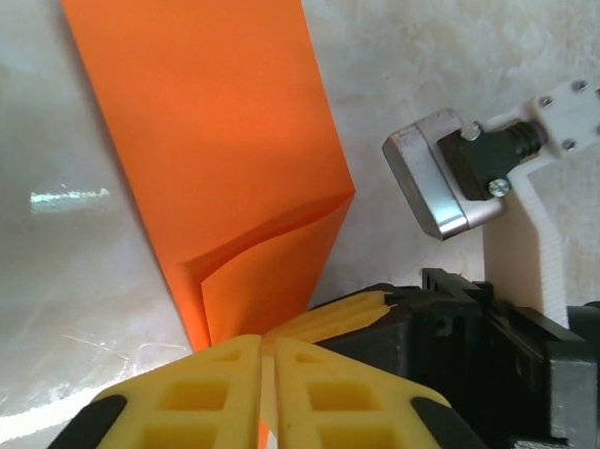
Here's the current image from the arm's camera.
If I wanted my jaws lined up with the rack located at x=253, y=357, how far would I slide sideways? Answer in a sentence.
There isn't a rack in this view.
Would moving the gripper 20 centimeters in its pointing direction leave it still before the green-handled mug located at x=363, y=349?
I can't spot any green-handled mug.
Find the paper. Give the pixel, then the depth in cm.
x=211, y=133, 15.6 centimeters
